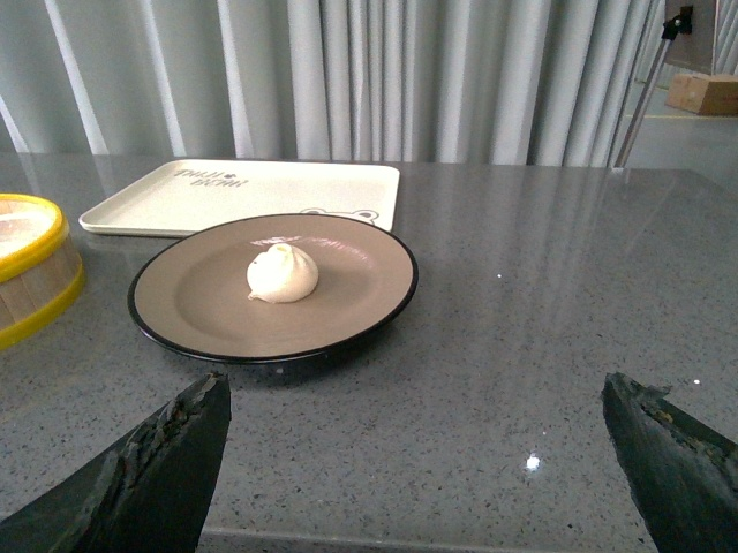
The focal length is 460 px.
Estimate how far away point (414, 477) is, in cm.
26.0
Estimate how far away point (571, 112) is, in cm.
74.0
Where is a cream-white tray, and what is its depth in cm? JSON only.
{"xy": [186, 196], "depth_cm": 65.1}
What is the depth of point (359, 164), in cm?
78.2
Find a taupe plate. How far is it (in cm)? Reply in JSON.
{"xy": [188, 302], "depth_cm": 36.2}
